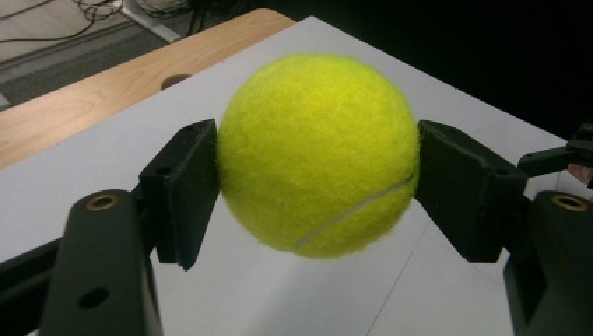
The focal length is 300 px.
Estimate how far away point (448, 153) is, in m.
0.092
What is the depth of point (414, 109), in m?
0.377
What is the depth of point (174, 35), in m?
1.590
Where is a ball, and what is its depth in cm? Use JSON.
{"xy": [318, 153], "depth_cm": 8.8}
